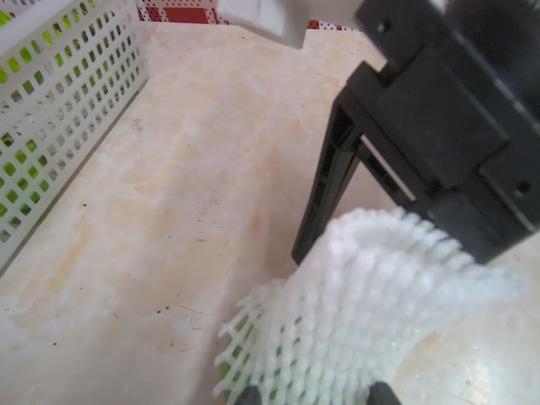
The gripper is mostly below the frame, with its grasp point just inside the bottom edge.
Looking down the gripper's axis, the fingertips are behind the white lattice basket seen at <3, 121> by 12.4 cm.
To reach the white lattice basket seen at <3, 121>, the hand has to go left.
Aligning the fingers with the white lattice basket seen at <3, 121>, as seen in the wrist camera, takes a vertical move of 6.5 cm up.
